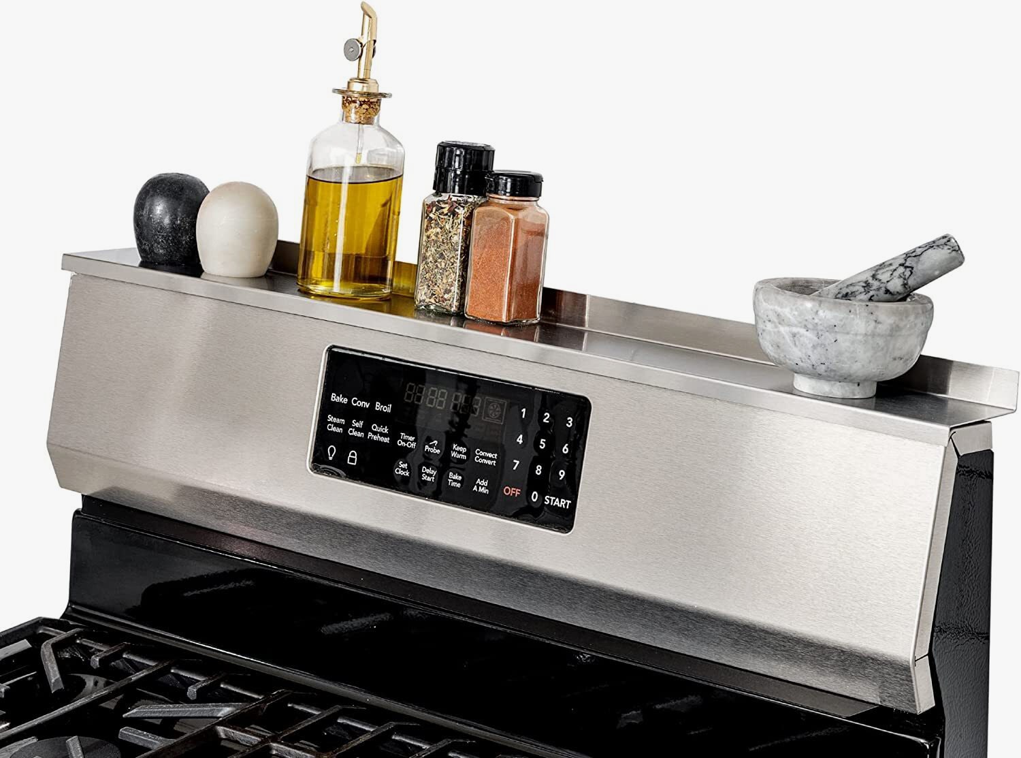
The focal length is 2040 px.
Query: Is the breadth of the white marble egg @ (237, 231) smaller than 0.42 ft?
Result: Yes.
Query: Next: overall length of the black marble egg @ (169, 220).
Result: 0.2 ft.
Query: Need depth of the black marble egg @ (169, 220) from the camera.
Result: 5.1 ft.
Query: Length of the spice jar with red spice @ (508, 250)?
Result: 0.4 ft.
